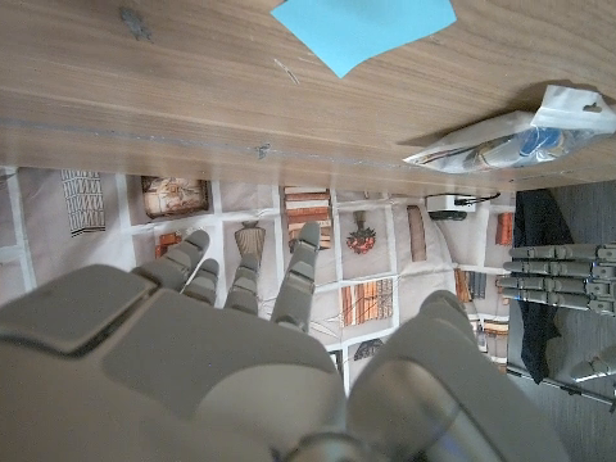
Measured in 3D, the distance from the blue sticky note seen at (365, 31) to the surface at (295, 223) is 57.0 cm.
The actual distance between the surface at (94, 231) and the surface at (268, 280) is close to 38.8 cm.
Looking at the blue sticky note seen at (365, 31) and the surface at (573, 440), what sits nearer the lens is the blue sticky note seen at (365, 31).
Measured in 3D, the distance from the surface at (243, 39) to the surface at (573, 440) is 264.8 cm.
The distance from the camera to the surface at (268, 280) exceeds that to the surface at (243, 39) by 52.2 cm.
A string stretched from the surface at (476, 306) to the surface at (398, 72) would measure 101.5 cm.
Out of the surface at (295, 223) and the surface at (398, 72), the one further from the camera is the surface at (295, 223).
Of the surface at (476, 306) and the surface at (94, 231), the shallower in depth is the surface at (94, 231).
